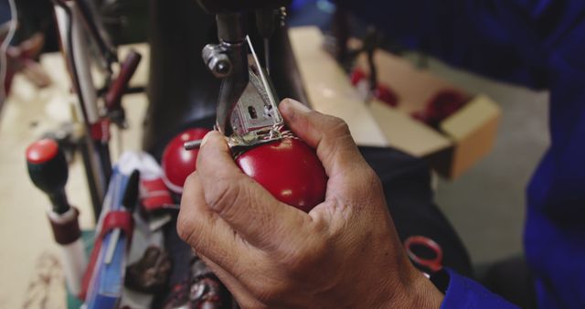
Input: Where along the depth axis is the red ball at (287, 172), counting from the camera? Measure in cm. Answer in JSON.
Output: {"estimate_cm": 55.1}
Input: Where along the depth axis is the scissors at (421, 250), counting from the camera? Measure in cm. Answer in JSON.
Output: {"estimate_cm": 76.0}
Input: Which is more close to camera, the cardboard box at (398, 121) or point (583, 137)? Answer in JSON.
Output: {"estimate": "point (583, 137)"}
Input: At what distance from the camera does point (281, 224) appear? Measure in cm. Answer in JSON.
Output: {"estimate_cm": 51.7}
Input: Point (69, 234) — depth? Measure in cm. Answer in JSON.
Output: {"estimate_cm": 71.1}
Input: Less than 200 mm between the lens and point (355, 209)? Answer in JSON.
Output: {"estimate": false}
